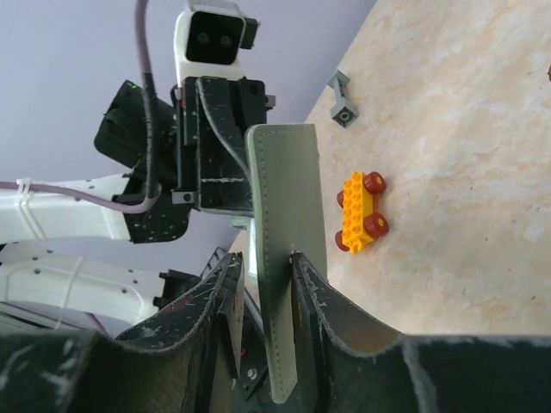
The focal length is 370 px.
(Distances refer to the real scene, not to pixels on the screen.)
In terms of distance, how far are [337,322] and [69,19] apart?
0.769 meters

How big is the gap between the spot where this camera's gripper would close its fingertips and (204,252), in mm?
715

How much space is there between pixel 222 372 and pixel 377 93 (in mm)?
576

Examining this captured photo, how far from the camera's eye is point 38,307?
75.2 cm

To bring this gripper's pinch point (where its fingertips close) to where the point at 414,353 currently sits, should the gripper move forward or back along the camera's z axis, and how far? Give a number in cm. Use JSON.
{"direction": "back", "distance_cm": 11.6}

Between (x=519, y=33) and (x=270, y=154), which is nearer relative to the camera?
(x=270, y=154)

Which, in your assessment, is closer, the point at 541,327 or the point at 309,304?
the point at 309,304

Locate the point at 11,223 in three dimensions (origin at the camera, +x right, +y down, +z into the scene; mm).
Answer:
(-272, 17, 379)

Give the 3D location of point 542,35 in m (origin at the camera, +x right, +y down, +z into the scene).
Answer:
(0.270, -0.173, 0.372)

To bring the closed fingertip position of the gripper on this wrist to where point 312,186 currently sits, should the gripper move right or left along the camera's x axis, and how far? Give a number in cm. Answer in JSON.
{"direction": "right", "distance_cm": 2.0}

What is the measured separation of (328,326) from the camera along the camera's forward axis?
0.076 metres

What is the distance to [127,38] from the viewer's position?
687mm

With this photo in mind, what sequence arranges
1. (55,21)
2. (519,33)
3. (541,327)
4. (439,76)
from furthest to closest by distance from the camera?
1. (55,21)
2. (439,76)
3. (519,33)
4. (541,327)

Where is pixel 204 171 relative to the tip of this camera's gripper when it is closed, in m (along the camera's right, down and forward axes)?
(-0.049, -0.047, 0.128)

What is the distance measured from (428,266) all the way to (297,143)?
0.836 feet

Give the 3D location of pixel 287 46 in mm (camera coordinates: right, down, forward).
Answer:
(25, -339, 791)

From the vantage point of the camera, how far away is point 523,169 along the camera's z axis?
12.60 inches

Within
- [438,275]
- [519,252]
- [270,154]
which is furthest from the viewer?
[438,275]

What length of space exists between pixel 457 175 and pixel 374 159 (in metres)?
0.145

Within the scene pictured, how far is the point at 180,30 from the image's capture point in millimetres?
268

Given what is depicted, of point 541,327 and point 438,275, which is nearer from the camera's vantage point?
point 541,327

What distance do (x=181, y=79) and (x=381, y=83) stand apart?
0.404m

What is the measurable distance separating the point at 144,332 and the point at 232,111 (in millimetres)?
219

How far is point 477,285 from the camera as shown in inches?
12.04

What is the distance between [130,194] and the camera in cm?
38.2

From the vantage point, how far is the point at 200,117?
0.273m

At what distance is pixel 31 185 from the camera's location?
0.389 m
